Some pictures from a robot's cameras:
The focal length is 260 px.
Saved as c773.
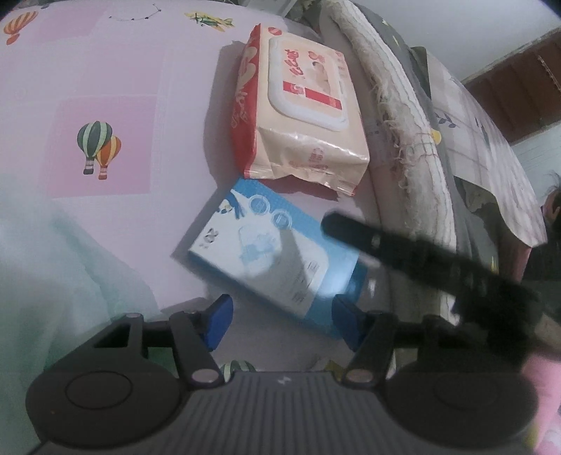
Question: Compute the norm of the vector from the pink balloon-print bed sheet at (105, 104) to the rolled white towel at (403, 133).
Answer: Around 10.5 inches, point to point.

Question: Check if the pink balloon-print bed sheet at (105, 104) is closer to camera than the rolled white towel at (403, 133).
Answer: Yes.

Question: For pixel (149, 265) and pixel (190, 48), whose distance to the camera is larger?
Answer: Pixel (190, 48) lies farther out.

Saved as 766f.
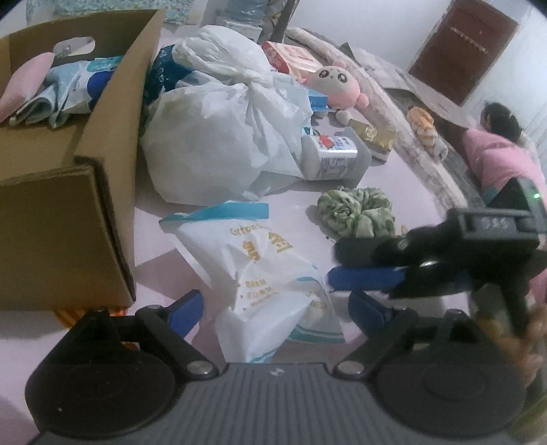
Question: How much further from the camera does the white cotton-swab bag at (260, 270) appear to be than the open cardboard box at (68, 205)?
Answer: 2.6 inches, approximately.

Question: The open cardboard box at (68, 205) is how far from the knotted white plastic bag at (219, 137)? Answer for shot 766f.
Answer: Estimated: 5.0 inches.

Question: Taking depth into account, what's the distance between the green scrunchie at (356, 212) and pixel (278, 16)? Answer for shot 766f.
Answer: Straight line: 73.2 inches.

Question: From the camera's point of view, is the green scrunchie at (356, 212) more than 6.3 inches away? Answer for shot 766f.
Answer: Yes.

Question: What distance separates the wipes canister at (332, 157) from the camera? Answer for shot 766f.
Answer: I'd say 9.7 inches.

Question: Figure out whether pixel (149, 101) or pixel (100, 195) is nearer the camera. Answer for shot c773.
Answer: That would be pixel (100, 195).

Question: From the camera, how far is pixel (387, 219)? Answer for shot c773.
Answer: Somewhere near 9.5 inches.

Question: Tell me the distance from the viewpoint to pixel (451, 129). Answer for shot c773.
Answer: Depth: 12.2 inches.

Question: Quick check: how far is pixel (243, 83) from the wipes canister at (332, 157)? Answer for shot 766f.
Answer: About 4.5 inches.

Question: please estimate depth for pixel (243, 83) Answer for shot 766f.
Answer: Pixel (243, 83) sits about 7.4 inches away.

